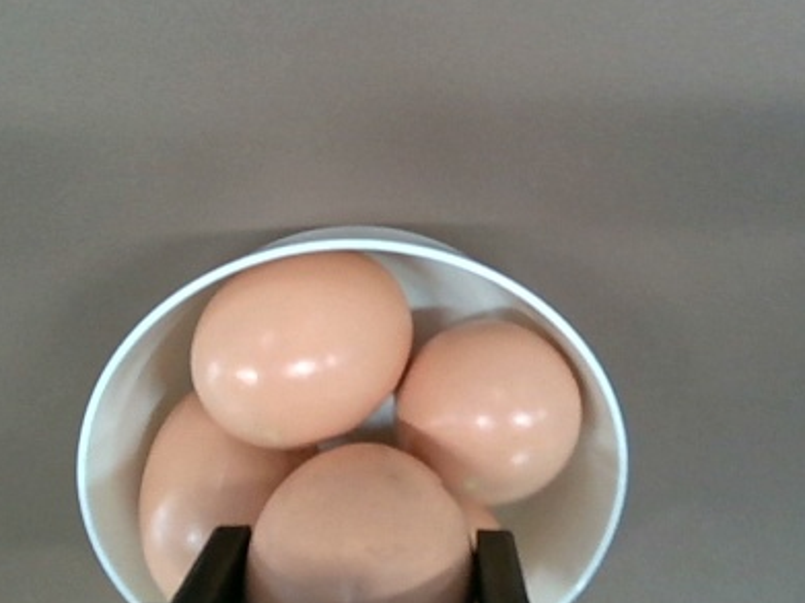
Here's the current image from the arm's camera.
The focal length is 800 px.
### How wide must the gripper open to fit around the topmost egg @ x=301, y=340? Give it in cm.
4.6 centimetres

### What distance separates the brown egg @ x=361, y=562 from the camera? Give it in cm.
13.7 centimetres

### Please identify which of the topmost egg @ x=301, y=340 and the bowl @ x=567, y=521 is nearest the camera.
The topmost egg

